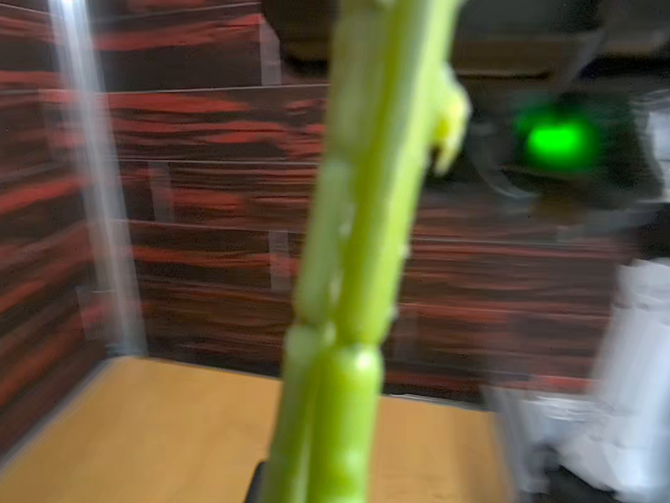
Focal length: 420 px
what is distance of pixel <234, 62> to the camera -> roughly 0.628 m
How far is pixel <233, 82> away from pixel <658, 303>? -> roughly 0.571 m
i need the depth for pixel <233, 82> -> roughly 0.639 m
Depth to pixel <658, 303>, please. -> roughly 0.399 m
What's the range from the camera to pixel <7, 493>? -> roughly 0.526 m
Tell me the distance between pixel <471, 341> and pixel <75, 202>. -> roughly 0.702 m
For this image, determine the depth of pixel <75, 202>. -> roughly 0.675 m
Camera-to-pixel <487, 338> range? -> roughly 0.723 m
